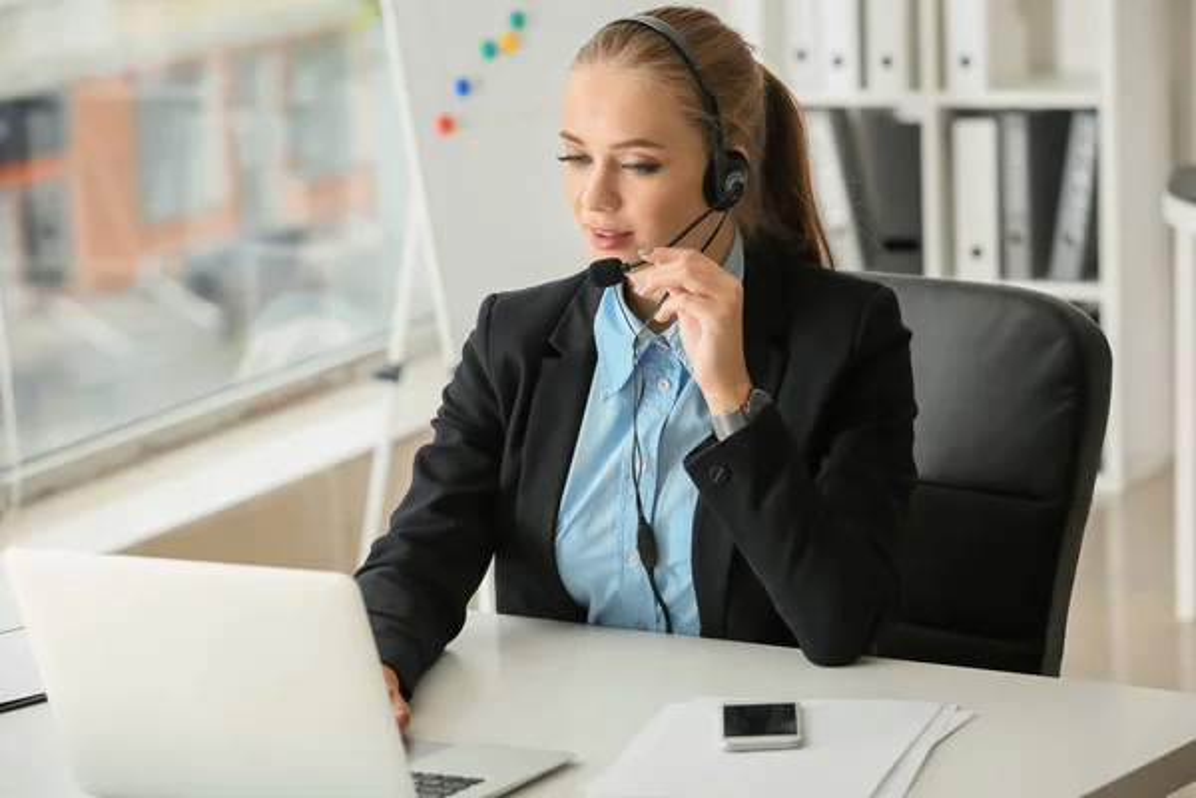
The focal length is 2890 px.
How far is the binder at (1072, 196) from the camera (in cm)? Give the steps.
Edges: (1091, 112), (1066, 281)
Actual span ≈ 35.3 cm
Span in the image = sqrt((1091 - 1066)^2 + (281 - 112)^2) = 171 px
Distance = focal length * actual span / span in the image = 2890 * 35.3 / 171 = 596.6 cm
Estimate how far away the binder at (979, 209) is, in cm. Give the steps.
Edges: (973, 116), (976, 281)
Actual span ≈ 34.5 cm
Span in the image = sqrt((976 - 973)^2 + (281 - 116)^2) = 165 px
Distance = focal length * actual span / span in the image = 2890 * 34.5 / 165 = 604.3 cm
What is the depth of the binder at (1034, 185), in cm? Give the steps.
Edges: (1034, 111), (1034, 278)
Actual span ≈ 34.8 cm
Span in the image = 278 - 111 = 167 px
Distance = focal length * actual span / span in the image = 2890 * 34.8 / 167 = 602.2 cm
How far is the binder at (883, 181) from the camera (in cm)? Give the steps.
Edges: (885, 110), (892, 272)
Actual span ≈ 35.3 cm
Span in the image = sqrt((892 - 885)^2 + (272 - 110)^2) = 162 px
Distance = focal length * actual span / span in the image = 2890 * 35.3 / 162 = 629.7 cm
